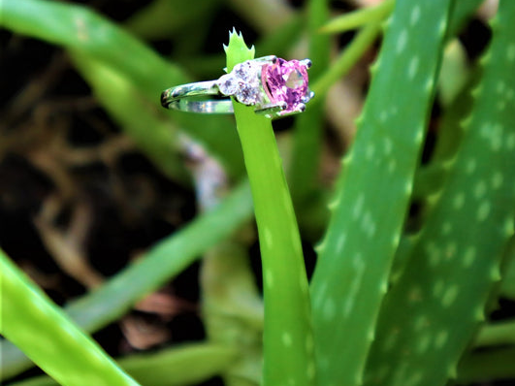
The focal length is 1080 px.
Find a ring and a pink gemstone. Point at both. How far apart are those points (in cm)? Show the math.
Ring: pixel (248, 89), depth ≈ 14.6 cm
Pink gemstone: pixel (286, 83), depth ≈ 15.2 cm
Offset in the image plane ≈ 0.5 cm
Depth offset = 15.2 − 14.6 = 0.6 cm
Straight-line distance = √(offset in the image plane² + depth offset²) = √(0.5² + 0.6²) = 0.8 cm
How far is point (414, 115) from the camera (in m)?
0.187
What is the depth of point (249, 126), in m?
0.148
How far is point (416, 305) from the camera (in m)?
0.193
